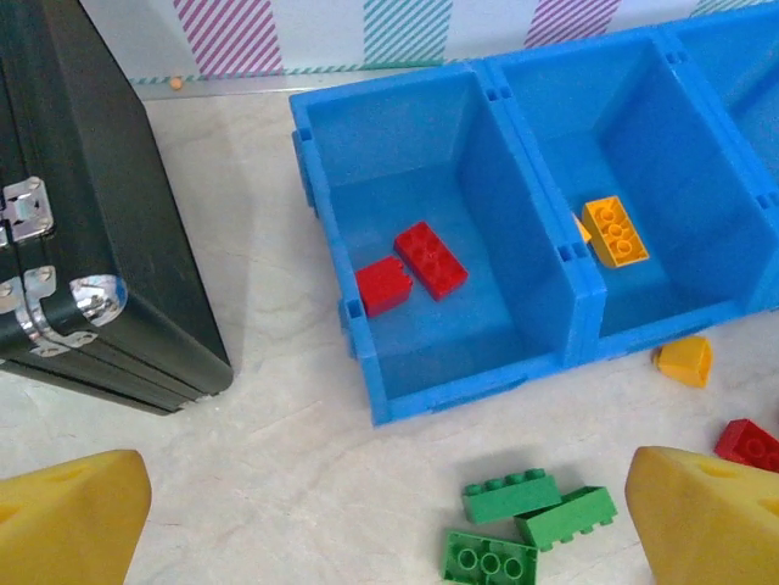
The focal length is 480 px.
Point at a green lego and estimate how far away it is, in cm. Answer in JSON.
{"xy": [526, 492], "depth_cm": 33.5}
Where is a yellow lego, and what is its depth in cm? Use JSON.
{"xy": [617, 244], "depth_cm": 41.3}
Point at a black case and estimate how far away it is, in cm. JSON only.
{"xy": [106, 317], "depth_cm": 19.1}
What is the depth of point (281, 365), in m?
0.39
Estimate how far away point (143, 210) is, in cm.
28.7
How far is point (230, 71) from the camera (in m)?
0.51
